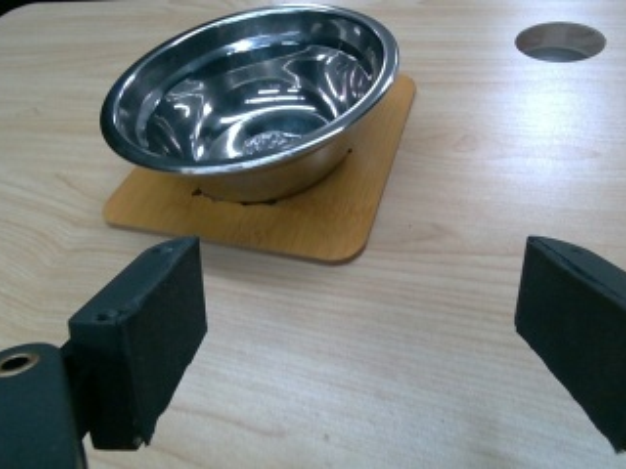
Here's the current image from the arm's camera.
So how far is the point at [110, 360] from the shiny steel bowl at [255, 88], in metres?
approximately 0.204 metres

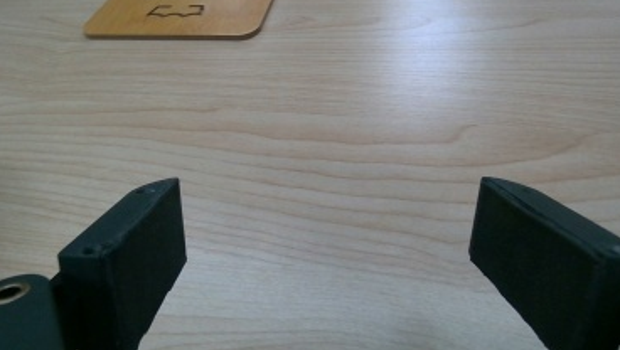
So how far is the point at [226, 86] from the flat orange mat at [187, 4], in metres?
approximately 0.106 metres

